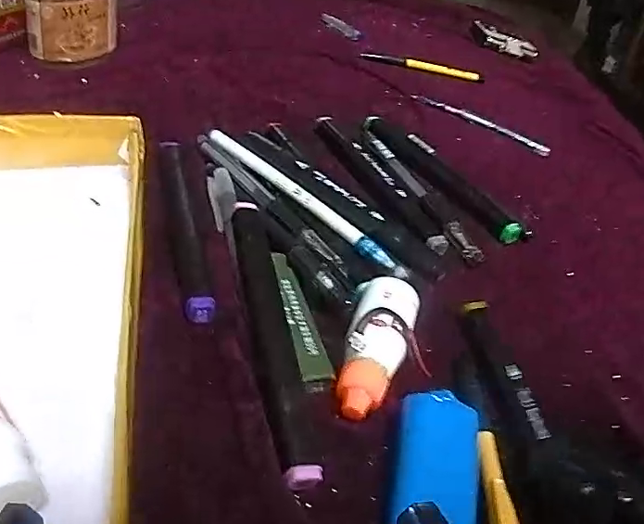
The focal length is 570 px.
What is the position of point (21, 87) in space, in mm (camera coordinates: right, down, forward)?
(-233, -151, 403)

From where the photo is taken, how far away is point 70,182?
311mm

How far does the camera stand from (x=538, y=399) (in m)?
0.266

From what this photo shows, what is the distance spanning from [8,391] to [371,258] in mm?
182

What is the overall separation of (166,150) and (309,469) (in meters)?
0.224

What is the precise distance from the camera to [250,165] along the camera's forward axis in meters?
0.327

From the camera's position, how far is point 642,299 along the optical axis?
0.360 meters

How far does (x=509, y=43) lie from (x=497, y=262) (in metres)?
0.493

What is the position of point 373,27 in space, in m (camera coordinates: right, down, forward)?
(0.072, -0.289, 0.663)

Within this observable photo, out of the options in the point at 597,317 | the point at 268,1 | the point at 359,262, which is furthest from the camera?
the point at 268,1

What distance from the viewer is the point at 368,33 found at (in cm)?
63.3

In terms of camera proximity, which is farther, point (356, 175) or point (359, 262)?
point (356, 175)

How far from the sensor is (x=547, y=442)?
21.8 centimetres

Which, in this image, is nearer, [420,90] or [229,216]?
[229,216]

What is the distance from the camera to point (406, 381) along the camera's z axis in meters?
0.254

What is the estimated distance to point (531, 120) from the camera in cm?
54.5

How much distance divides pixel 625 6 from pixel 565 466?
11.085 feet

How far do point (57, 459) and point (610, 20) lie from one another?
141.95 inches

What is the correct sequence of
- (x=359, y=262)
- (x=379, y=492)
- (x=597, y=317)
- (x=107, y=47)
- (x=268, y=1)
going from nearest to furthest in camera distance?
1. (x=379, y=492)
2. (x=359, y=262)
3. (x=597, y=317)
4. (x=107, y=47)
5. (x=268, y=1)

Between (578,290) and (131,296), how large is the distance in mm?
275

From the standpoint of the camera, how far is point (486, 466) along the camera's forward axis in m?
0.216

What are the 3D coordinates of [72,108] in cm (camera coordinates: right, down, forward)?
(-17.7, -11.9, 38.4)

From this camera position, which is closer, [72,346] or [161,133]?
[72,346]
